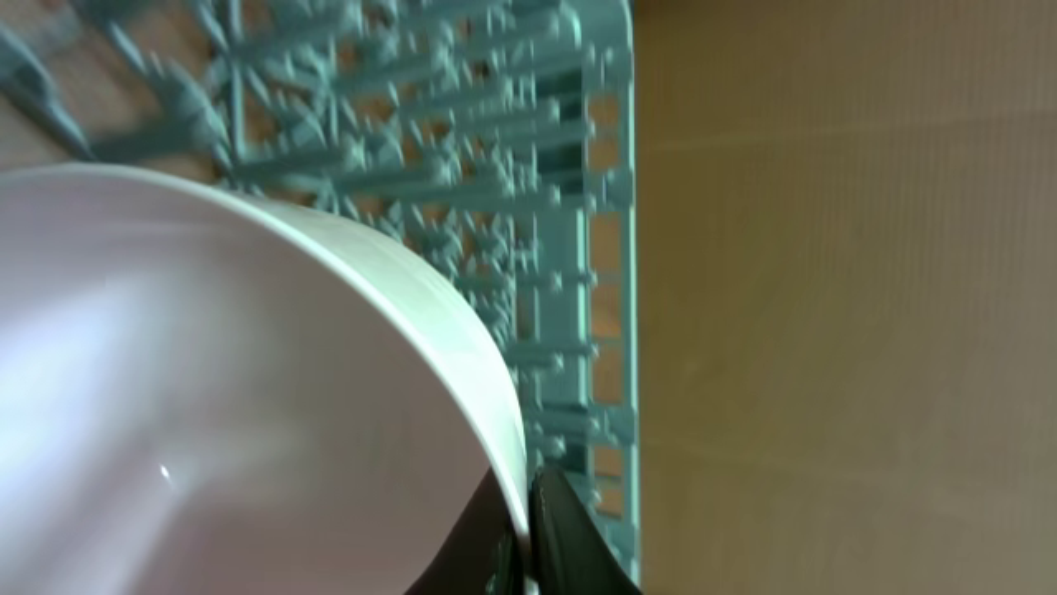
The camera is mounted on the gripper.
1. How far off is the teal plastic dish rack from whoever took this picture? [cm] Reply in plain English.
The picture puts the teal plastic dish rack at a depth of 39.3 centimeters.
